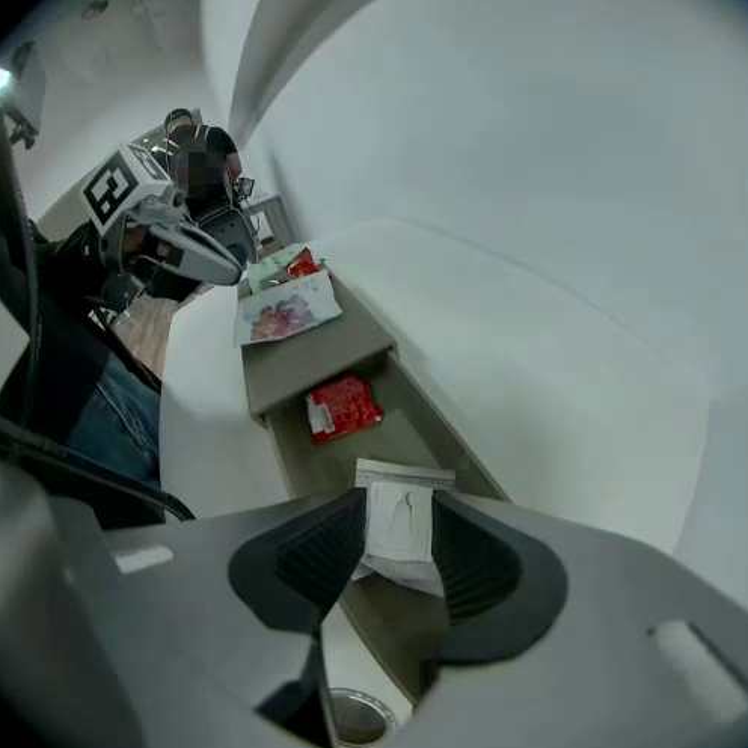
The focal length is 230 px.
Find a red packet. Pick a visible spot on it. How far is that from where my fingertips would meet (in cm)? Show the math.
Where the fingertips would meet: at (386, 487), depth: about 10.7 cm
Red packet: at (341, 407), depth: about 18.4 cm
Forward = object depth - fingertip depth = 18.4 - 10.7 = 7.7 cm
Right of the fingertips: about -4.2 cm
Down from the fingertips: about -3.0 cm
Distance = sqrt(forward^2 + right^2 + down^2) = sqrt(7.7^2 + (-4.2)^2 + (-3.0)^2) = 9.3 cm
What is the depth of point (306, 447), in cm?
17.7
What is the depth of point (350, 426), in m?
0.182
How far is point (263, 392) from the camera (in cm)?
14.7
